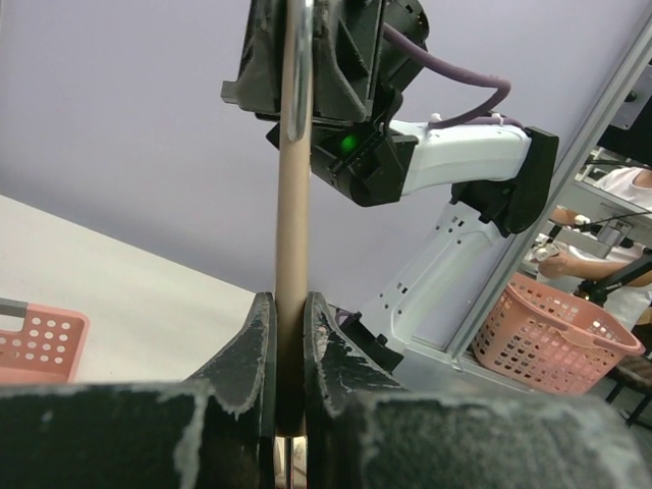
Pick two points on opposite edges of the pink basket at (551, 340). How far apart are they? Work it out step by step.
Real size ≈ 25.3 cm
Edges: (489, 315), (613, 365)
Size in the image = √((613 - 489)² + (365 - 315)²) = 134 px
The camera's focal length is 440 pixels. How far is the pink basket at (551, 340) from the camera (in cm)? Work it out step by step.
Depth = focal length × real size / size in the image = 440 × 25.3 / 134 = 83.1 cm
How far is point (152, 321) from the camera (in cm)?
65.2
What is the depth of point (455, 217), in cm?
52.9
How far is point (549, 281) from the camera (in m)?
1.442
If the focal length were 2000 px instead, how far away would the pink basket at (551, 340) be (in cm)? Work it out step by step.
Depth = focal length × real size / size in the image = 2000 × 25.3 / 134 = 377.6 cm
